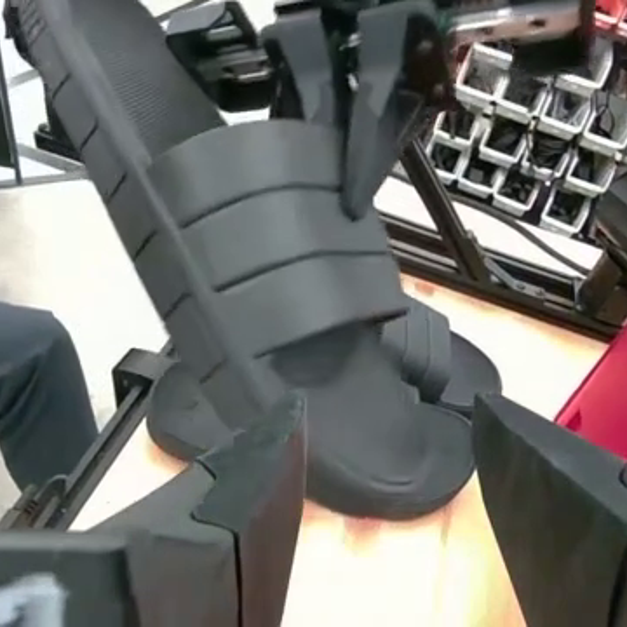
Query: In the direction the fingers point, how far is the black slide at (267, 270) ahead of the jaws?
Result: It's 4.3 in.
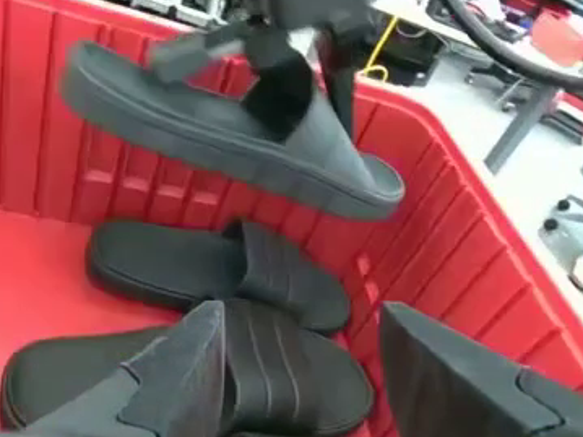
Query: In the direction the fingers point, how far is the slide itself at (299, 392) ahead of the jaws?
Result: It's 8.1 in.
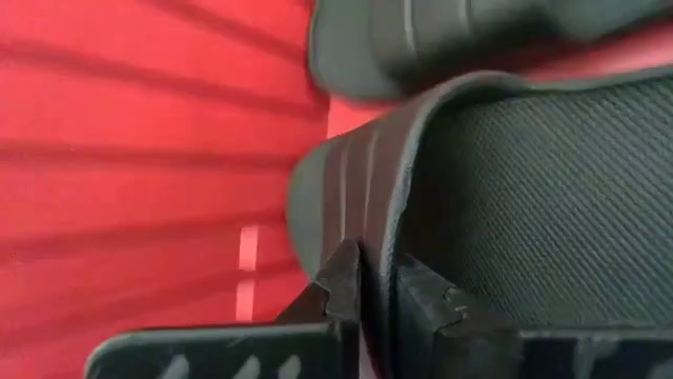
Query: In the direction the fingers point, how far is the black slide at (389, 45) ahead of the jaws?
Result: It's 2.9 in.
